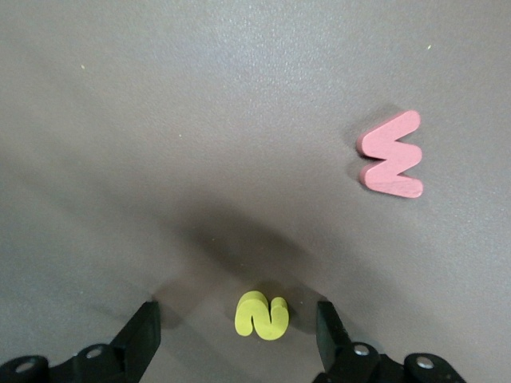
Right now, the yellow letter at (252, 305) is 28 mm from the gripper tips.
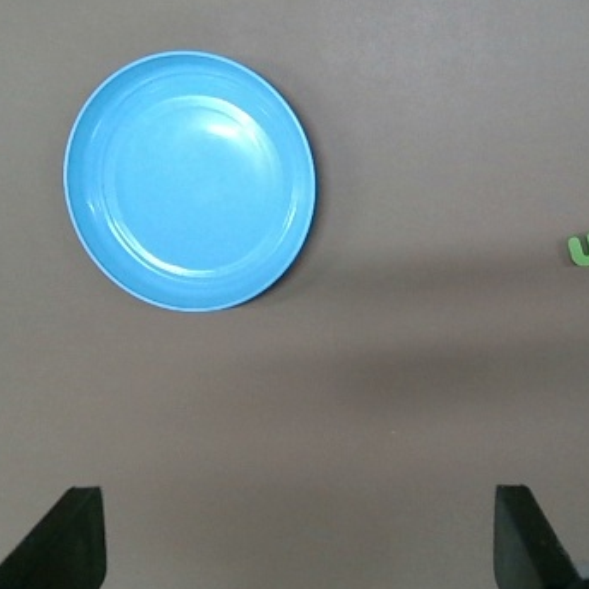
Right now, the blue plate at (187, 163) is 396 mm from the gripper tips.
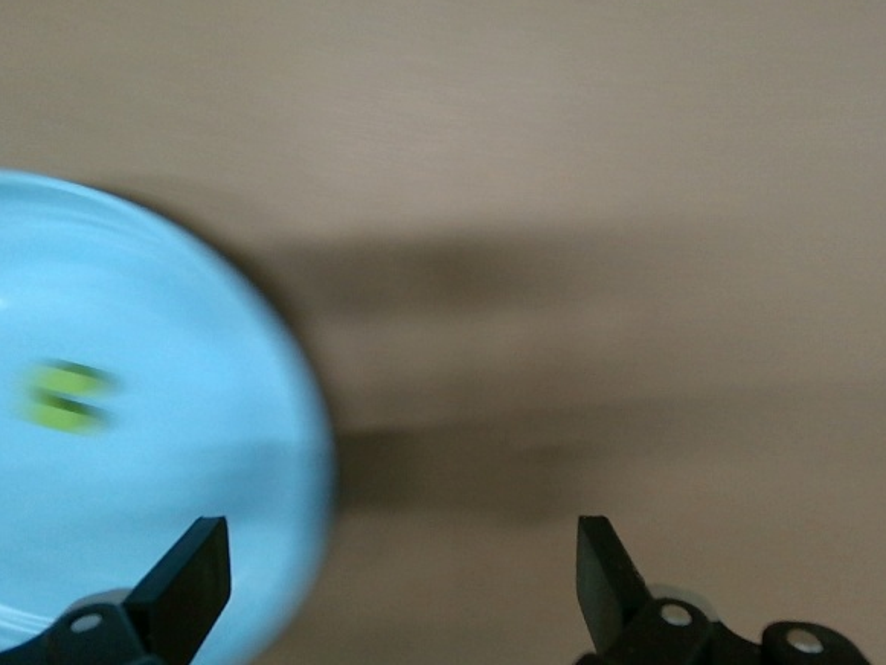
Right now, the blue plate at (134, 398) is 118 mm from the gripper tips.
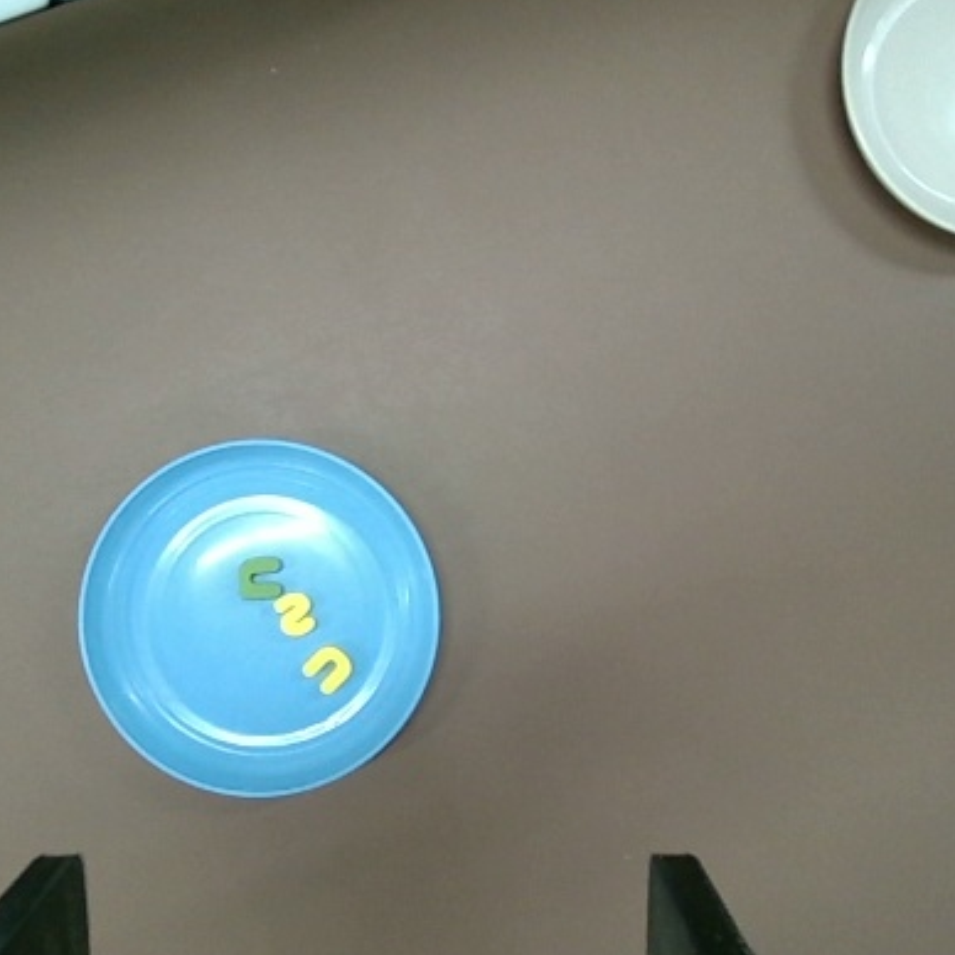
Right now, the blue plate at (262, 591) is 394 mm from the gripper tips.
